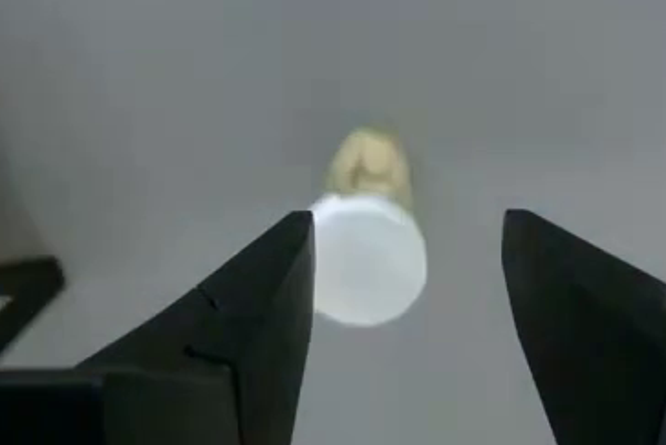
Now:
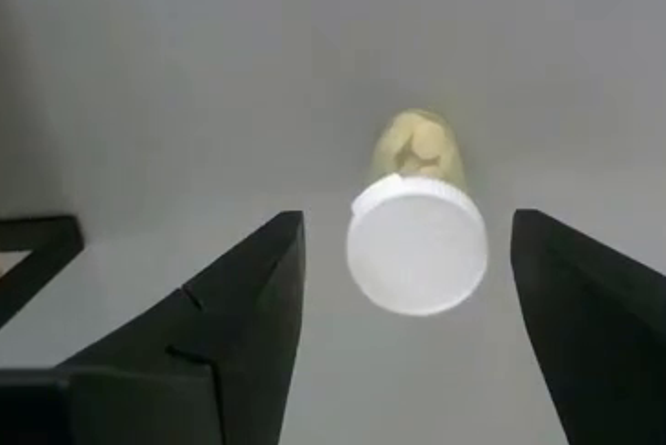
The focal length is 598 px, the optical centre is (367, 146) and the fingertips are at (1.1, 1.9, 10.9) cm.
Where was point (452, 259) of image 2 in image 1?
[396, 273]
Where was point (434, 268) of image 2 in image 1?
[380, 282]
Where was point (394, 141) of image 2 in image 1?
[346, 159]
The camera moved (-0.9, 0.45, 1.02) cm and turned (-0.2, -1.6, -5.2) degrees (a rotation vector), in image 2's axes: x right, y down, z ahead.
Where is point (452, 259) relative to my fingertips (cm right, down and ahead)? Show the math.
Match in image 1: (396, 273)
Lens distortion: small
Corrected for the turn = (396, 273) rotated by (0.2, 1.6, 5.2) degrees = (401, 274)
Disparity in x = 401 - 452 = -51 px
Pixels from centre = 401 - 367 = 34 px
Depth = (focal length × move right - pixels from centre × move ahead) / disparity = (598 × (-0.9) - 34 × 1.02) / (-51) = (-538.2 - 34.68) / (-51) = -572.88 / (-51) = 11.2 cm
Right of the camera = (x - centre x) × depth / focal length = (452 - 367) × 11.2 / 598 = 1.6 cm
Down from the camera = (y - centre y) × depth / focal length = (259 - 146) × 11.2 / 598 = 2.1 cm
From the fingertips = (right, down, depth) - fingertips = (1.6, 2.1, 11.2) - (1.1, 1.9, 10.9) = (0.5, 0.2, 0.3) cm
Is that point where the fingertips would close? yes
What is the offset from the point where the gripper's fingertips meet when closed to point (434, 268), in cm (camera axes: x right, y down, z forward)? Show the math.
Match in image 1: (380, 282)
Lens distortion: small
Corrected for the turn = (380, 282) rotated by (0.2, 1.6, 5.2) degrees = (384, 281)
Disparity in x = 384 - 434 = -50 px
Pixels from centre = 384 - 367 = 17 px
Depth = (focal length × move right - pixels from centre × move ahead) / disparity = (598 × (-0.9) - 17 × 1.02) / (-50) = (-538.2 - 17.34) / (-50) = -555.54 / (-50) = 11.1 cm
Right of the camera = (x - centre x) × depth / focal length = (434 - 367) × 11.1 / 598 = 1.2 cm
Down from the camera = (y - centre y) × depth / focal length = (268 - 146) × 11.1 / 598 = 2.3 cm
From the fingertips = (right, down, depth) - fingertips = (1.2, 2.3, 11.1) - (1.1, 1.9, 10.9) = (0.1, 0.4, 0.2) cm
Is that point where the fingertips would close? yes
